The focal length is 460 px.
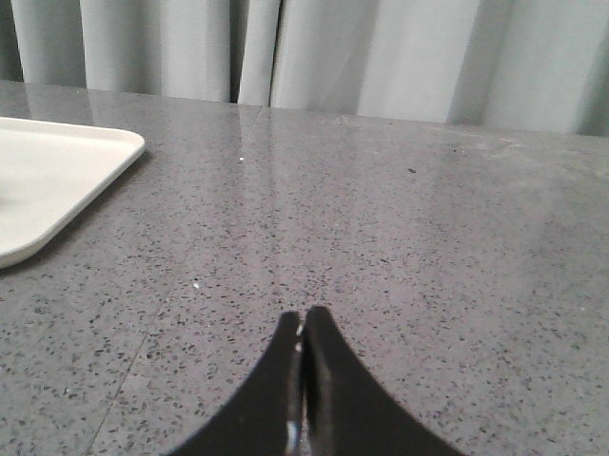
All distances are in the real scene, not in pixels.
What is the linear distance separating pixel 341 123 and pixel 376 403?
527 mm

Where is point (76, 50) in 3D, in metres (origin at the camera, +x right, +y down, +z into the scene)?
(-0.317, -0.230, 0.645)

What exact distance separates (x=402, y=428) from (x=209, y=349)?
0.545 ft

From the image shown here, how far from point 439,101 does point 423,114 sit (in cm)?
2.6

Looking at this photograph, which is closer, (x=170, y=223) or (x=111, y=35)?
(x=170, y=223)

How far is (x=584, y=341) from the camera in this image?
0.246 m

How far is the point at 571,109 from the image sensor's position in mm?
613

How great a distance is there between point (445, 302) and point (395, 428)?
21.1 centimetres

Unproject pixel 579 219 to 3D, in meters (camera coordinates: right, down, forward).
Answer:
(0.220, 0.001, 0.382)

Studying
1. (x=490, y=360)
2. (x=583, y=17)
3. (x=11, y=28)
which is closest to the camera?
(x=490, y=360)

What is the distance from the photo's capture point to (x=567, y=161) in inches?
20.46

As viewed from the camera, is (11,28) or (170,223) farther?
(11,28)

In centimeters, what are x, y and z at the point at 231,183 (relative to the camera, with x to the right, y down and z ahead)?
(-6.4, -2.9, 39.0)

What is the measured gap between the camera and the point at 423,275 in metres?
0.289

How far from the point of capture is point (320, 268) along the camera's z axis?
0.939ft

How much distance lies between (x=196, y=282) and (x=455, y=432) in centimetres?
15.1

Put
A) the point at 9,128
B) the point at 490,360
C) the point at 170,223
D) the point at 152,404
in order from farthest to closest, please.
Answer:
the point at 9,128 > the point at 170,223 > the point at 490,360 > the point at 152,404

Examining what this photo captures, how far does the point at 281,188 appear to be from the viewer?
39.1cm

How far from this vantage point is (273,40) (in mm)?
592

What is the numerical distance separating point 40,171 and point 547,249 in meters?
0.387

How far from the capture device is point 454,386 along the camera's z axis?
0.691 feet

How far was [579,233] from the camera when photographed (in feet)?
1.181

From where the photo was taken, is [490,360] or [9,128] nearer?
[490,360]
